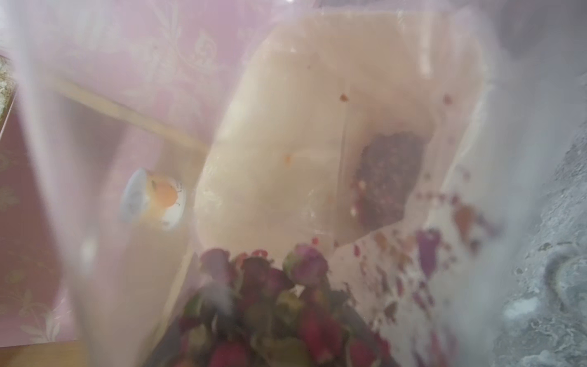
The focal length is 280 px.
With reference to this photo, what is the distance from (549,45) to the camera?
1.124 feet

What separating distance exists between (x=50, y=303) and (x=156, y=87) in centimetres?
40.3

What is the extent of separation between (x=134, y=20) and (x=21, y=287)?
1.483 ft

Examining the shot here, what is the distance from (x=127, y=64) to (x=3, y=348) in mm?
451

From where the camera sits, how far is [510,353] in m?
0.314

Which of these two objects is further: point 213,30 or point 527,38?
point 213,30

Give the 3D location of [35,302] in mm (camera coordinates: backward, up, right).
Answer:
(-449, -191, -443)

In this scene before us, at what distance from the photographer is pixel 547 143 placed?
12.86 inches

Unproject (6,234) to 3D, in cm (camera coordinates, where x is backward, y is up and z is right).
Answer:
(-39.3, -7.4, -44.3)

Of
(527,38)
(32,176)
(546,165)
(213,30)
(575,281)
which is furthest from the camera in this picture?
(213,30)

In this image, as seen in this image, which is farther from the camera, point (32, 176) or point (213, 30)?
point (213, 30)

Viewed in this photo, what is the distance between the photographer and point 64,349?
44.2 centimetres

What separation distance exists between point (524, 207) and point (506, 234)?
1.32 inches

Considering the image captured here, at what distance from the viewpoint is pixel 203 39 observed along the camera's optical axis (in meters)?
0.497

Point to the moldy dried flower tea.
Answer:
(274, 326)

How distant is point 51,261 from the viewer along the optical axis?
44.6 centimetres

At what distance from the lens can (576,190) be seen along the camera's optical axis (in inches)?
12.10

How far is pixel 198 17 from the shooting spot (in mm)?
478
